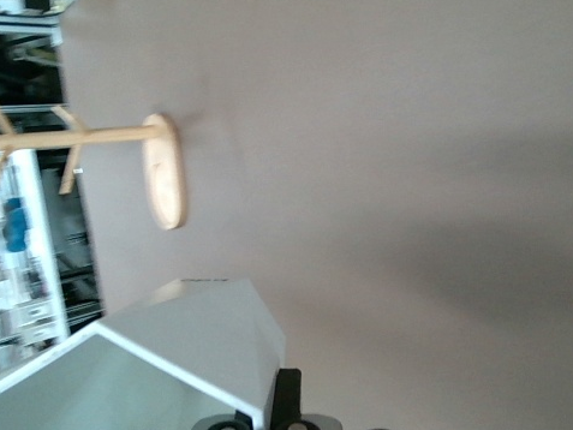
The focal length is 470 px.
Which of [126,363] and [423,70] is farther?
[423,70]

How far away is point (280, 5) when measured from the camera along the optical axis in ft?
1.797

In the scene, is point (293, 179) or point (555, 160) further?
point (293, 179)

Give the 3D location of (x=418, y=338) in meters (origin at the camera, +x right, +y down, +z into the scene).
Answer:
(0.131, 0.122, 0.454)

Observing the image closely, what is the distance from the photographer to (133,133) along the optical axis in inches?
35.59

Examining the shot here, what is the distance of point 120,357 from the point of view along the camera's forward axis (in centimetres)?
16.4

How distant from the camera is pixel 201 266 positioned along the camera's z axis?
0.883m

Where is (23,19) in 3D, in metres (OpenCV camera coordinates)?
(-0.768, -0.571, 1.389)

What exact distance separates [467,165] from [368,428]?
13.50 inches

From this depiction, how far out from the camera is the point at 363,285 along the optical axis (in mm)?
509

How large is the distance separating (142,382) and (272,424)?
0.228ft

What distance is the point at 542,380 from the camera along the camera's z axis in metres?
0.354

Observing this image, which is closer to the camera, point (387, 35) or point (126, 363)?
point (126, 363)

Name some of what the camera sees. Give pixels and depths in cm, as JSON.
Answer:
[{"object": "cup", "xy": [109, 404], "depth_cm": 16.4}]

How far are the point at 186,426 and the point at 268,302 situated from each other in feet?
1.663

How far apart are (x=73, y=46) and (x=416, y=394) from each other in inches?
51.72

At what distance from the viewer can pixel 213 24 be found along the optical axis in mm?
686

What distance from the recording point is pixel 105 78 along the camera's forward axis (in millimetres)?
1153
